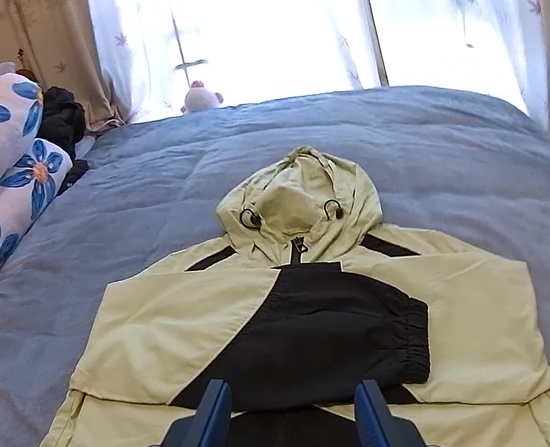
what is distance of the jacket @ <308, 316> to the camera
[cm]
Answer: 36.3
what is distance of the spot at <458, 396> to the camera
[cm]
Answer: 25.4
what is distance of the spot at <268, 368> to the camera
[cm]
Answer: 31.5
what is distance of the spot at <423, 249> to the camera
[cm]
Answer: 44.3
what is distance of the spot at <52, 75> to the camera
[cm]
Answer: 126.5
what is distance of the spot at <306, 64> to the camera
[cm]
Answer: 124.2
